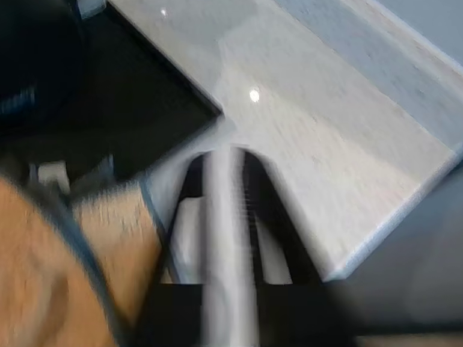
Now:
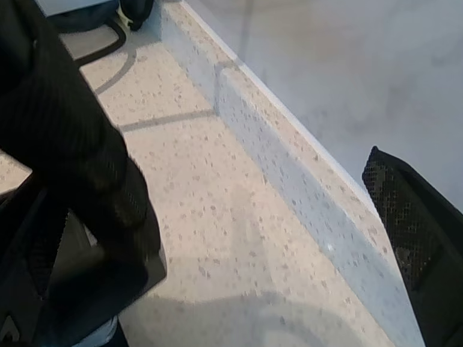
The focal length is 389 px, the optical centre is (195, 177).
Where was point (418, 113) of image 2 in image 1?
out of view
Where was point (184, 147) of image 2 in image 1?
out of view
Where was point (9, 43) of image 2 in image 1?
on the gripper
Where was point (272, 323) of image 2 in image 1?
[204, 3]
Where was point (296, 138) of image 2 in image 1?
out of view
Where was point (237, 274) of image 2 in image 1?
out of view
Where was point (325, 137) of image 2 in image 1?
out of view
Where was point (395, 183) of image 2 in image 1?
on the gripper
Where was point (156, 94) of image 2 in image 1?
out of view
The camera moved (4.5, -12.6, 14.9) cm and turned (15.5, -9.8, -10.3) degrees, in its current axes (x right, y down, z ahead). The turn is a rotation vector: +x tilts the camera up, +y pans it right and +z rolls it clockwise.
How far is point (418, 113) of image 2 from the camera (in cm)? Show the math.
In image 1: out of view, so can't triangulate
Estimated depth ≈ 17.6 cm
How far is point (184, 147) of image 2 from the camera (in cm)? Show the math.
In image 1: out of view, so can't triangulate
Estimated depth ≈ 29.3 cm
